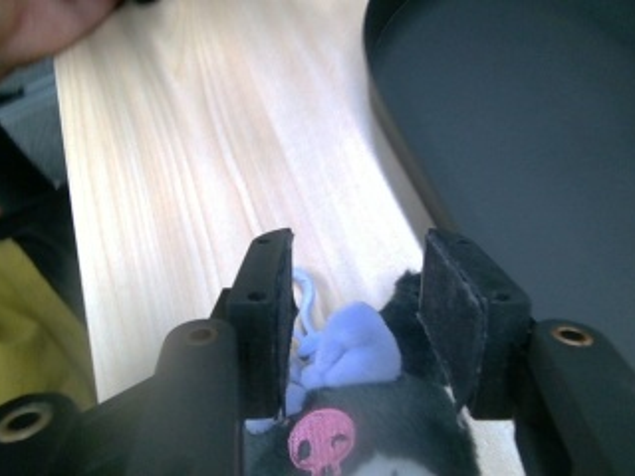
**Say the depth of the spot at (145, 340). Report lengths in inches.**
Around 7.1 inches.

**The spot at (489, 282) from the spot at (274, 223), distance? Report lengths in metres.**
Close to 0.124 metres.

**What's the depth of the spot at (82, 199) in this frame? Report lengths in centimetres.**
Estimated at 21.5 centimetres.

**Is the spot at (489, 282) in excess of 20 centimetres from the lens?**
no

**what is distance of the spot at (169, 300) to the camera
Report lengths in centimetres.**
18.6 centimetres.

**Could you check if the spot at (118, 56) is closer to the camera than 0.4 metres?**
yes

